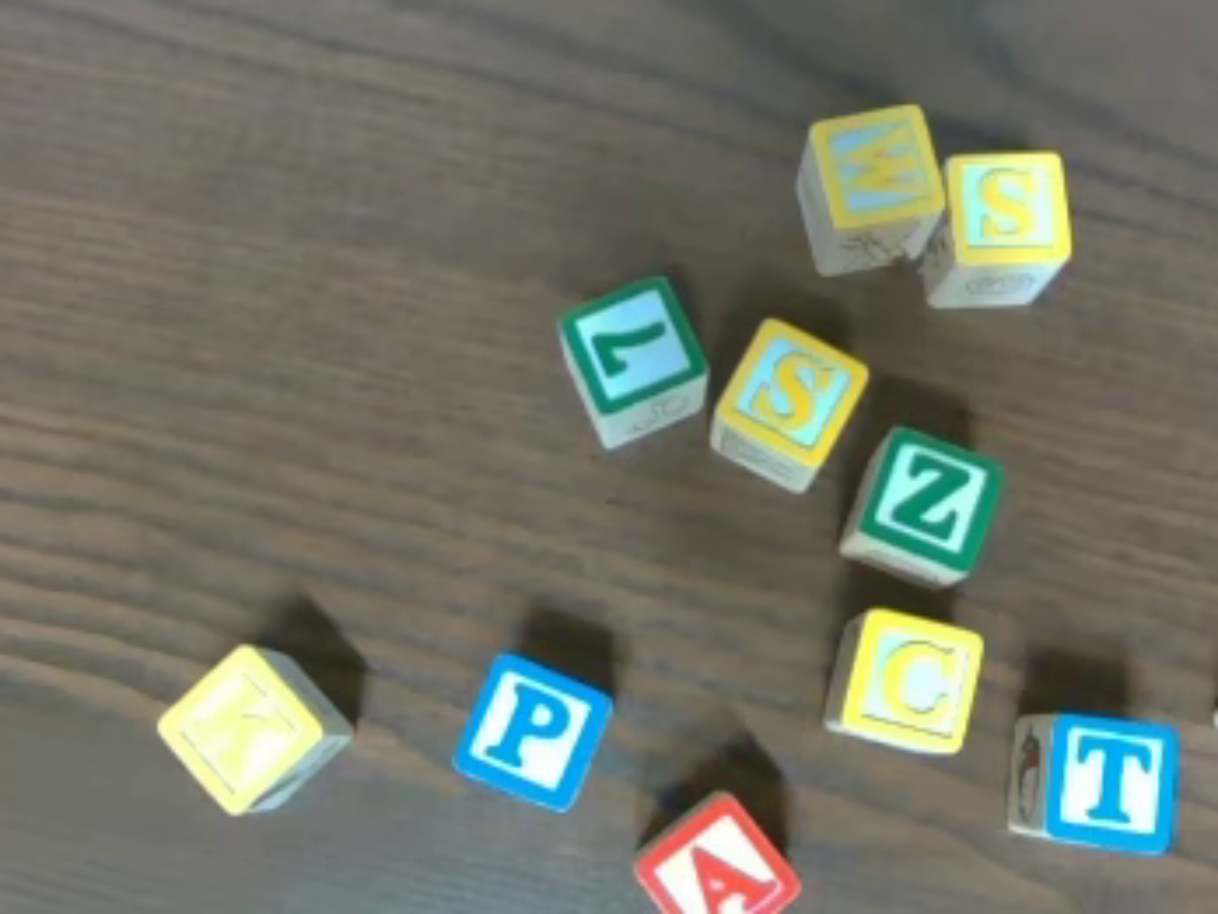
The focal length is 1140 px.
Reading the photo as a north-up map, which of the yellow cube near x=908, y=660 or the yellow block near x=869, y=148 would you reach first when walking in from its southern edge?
the yellow cube
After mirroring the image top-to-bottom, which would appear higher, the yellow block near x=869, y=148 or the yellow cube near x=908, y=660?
the yellow cube
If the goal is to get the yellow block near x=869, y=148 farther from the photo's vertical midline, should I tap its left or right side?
left
